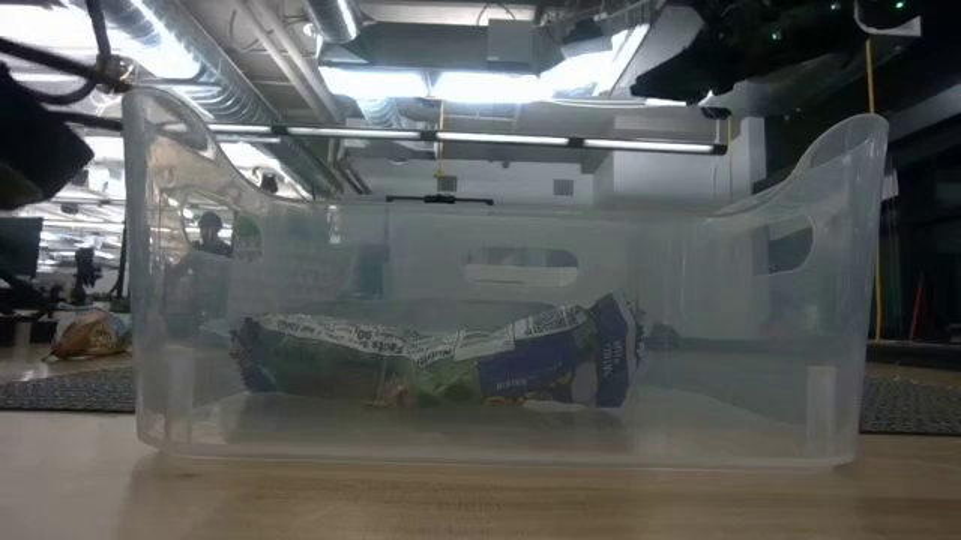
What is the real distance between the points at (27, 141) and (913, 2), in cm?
66.9
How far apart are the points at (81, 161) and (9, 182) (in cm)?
2.8
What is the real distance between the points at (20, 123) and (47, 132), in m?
0.009
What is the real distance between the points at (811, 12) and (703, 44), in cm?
11.0
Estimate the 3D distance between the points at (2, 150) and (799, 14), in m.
0.615
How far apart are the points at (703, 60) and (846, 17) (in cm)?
13.7
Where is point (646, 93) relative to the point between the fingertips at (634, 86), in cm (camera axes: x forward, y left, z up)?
1.6, -1.8, -0.2
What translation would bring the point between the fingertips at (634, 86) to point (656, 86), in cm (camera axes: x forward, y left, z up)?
-2.7, -1.5, -1.0
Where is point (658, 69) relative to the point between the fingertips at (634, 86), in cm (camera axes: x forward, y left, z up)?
-3.0, -1.5, 0.6
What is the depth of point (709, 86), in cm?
48.9
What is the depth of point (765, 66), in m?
0.499
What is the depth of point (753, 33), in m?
0.427
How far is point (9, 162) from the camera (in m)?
0.201
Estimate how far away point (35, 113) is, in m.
0.209
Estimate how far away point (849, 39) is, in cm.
48.0
